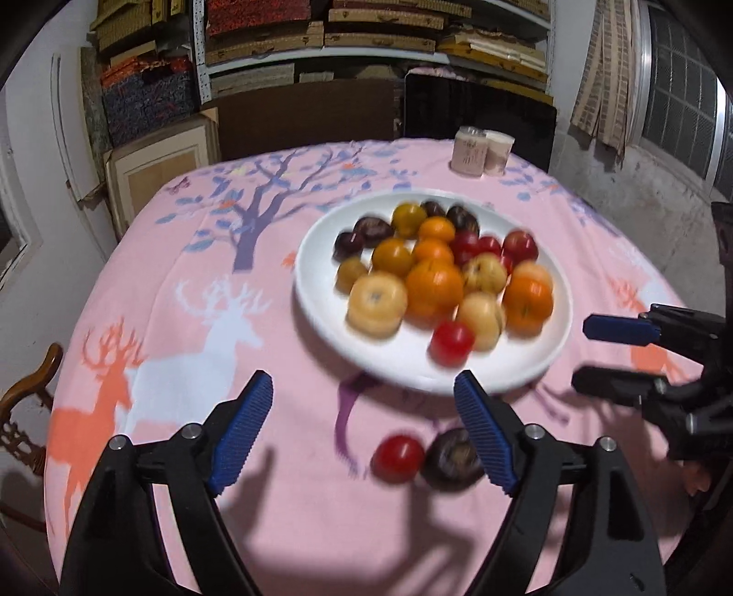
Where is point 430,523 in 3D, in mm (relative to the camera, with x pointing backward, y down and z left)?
(-125, 131, -40)

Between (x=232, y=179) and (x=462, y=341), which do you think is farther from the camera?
(x=232, y=179)

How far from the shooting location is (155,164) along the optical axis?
926 millimetres

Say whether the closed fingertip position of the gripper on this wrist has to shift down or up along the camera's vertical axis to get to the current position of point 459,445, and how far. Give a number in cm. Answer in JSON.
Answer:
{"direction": "down", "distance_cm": 4.7}

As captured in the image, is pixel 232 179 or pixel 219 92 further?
pixel 219 92

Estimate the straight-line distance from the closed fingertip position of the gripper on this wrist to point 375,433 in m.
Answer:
0.063

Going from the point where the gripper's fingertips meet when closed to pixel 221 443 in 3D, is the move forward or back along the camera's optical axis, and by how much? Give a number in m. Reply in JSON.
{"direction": "back", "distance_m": 0.061}

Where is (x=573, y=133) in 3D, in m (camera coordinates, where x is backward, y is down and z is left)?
(-1.098, -1.010, -1.266)

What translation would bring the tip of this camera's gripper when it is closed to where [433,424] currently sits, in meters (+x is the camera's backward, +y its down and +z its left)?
(-0.042, 0.047, -0.047)

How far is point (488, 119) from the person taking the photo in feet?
3.693

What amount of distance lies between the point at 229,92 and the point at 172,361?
1334 millimetres

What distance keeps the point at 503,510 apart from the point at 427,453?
69 mm

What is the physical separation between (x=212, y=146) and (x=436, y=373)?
1306mm

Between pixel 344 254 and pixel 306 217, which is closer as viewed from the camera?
pixel 344 254

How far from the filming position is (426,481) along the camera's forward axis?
145mm

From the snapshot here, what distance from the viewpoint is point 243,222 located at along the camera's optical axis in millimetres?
342

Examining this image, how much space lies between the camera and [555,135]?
1.243 metres

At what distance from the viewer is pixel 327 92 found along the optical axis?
101.0cm

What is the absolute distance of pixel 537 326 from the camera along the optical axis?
19.7cm

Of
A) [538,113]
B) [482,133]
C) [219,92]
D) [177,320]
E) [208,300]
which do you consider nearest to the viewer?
[177,320]

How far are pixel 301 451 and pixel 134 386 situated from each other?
15.5cm

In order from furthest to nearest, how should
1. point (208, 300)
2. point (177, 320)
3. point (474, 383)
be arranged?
1. point (208, 300)
2. point (177, 320)
3. point (474, 383)

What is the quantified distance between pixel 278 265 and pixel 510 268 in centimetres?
22.9

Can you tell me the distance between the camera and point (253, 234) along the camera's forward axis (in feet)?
1.054

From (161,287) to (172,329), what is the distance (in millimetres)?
68

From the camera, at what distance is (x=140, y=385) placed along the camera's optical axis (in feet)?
0.565

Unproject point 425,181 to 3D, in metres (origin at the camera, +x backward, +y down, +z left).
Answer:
(-0.439, -0.203, -0.106)
